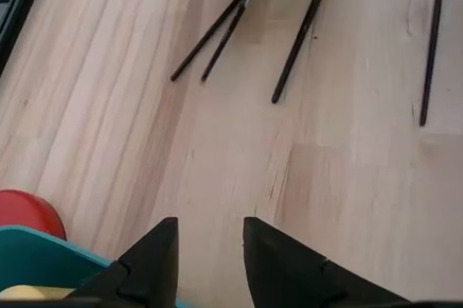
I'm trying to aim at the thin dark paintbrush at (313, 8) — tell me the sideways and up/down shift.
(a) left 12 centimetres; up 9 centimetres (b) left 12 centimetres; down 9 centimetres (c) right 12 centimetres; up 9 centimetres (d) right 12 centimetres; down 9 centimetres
(c)
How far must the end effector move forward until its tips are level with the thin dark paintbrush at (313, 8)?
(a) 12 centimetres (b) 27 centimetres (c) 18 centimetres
(b)
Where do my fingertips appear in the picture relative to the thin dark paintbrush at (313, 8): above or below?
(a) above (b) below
(b)
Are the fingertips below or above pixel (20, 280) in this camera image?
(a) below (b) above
(b)
